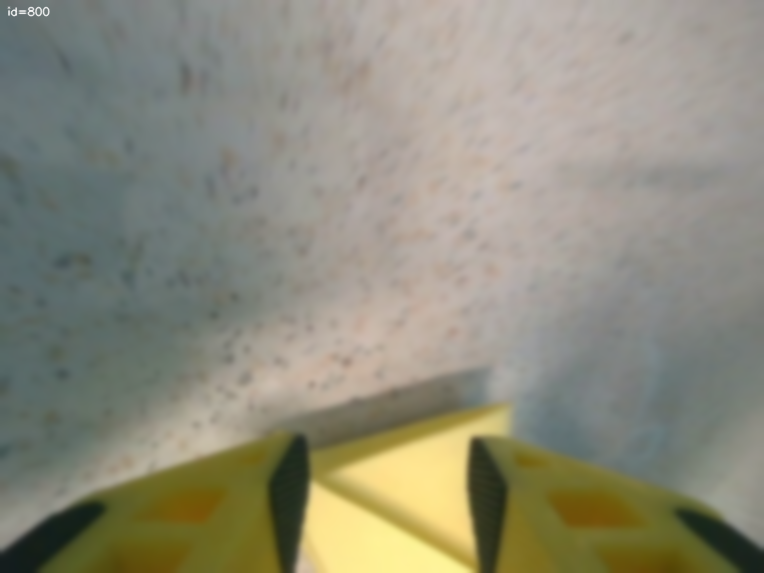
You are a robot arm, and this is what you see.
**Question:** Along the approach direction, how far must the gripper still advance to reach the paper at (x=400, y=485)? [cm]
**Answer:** 2.7

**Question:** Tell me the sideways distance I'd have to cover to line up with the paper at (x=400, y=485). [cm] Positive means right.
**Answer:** 0.4

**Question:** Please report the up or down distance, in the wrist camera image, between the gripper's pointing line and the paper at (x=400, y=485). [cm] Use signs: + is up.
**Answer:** -4.1

